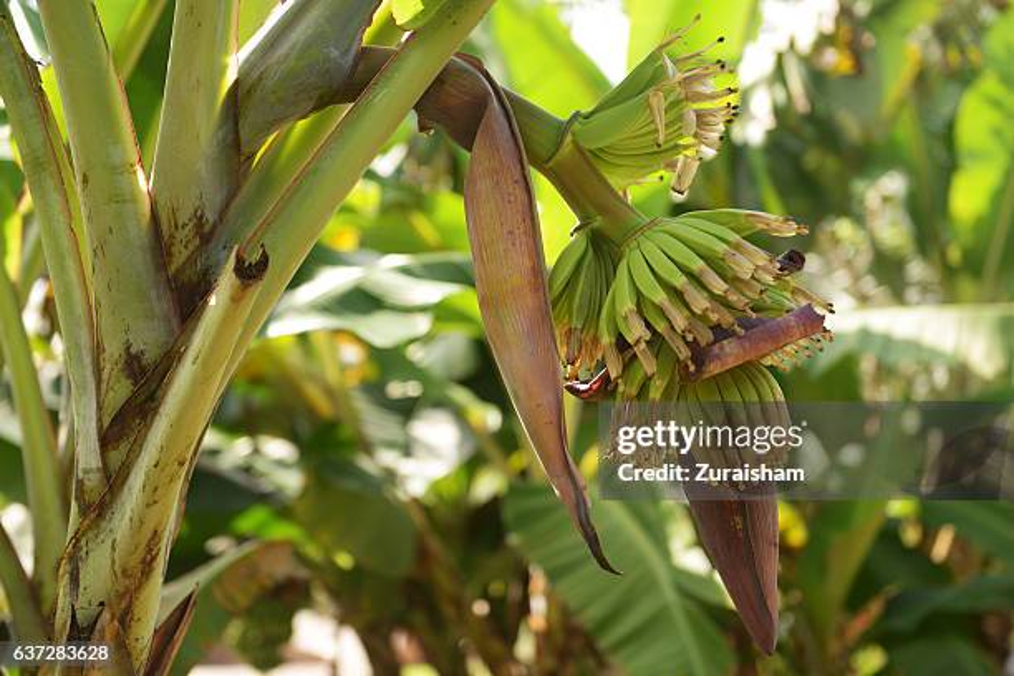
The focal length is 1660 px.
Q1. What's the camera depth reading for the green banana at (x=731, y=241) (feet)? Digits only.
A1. 4.1

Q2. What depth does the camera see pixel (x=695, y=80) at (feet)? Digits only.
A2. 4.2

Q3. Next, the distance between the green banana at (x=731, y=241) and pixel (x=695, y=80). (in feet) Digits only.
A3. 0.4

